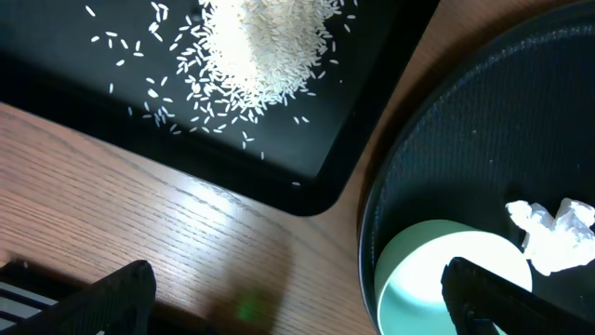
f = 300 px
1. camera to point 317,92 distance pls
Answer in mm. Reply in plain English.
Approximately 222 mm.
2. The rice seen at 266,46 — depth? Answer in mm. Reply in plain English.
Somewhere near 210 mm.
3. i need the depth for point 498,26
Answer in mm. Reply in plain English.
I'd say 221 mm.
